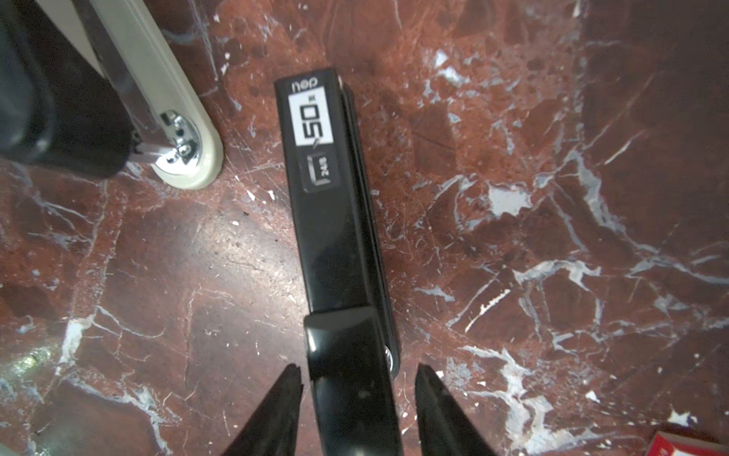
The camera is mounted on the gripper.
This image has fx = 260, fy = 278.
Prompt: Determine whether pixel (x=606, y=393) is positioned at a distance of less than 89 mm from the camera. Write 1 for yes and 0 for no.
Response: 0

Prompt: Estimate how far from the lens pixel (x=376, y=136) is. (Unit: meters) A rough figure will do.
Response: Pixel (x=376, y=136) sits about 0.13 m away.

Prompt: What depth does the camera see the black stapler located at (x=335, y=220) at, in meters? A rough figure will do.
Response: I'd estimate 0.09 m.

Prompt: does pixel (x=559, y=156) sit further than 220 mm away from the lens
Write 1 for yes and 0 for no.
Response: 0

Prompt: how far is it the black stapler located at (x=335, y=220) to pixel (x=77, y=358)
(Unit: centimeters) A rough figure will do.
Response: About 21 cm, straight-line.

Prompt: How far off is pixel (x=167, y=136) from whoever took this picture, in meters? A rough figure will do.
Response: 0.12 m, roughly.

